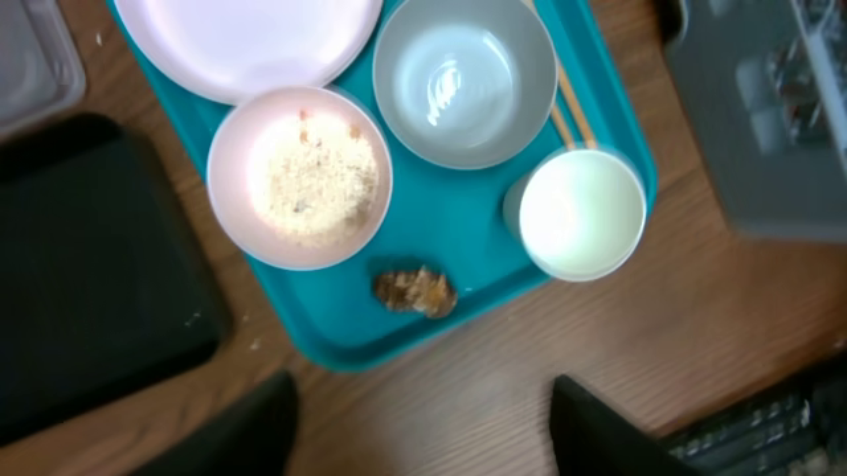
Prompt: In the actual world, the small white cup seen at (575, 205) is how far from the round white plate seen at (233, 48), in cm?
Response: approx. 26.0 cm

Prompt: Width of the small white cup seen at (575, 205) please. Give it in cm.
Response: approx. 7.7 cm

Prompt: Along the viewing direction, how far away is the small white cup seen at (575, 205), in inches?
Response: approx. 9.9 in

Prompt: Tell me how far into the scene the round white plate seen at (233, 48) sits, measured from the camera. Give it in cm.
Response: approx. 30.6 cm

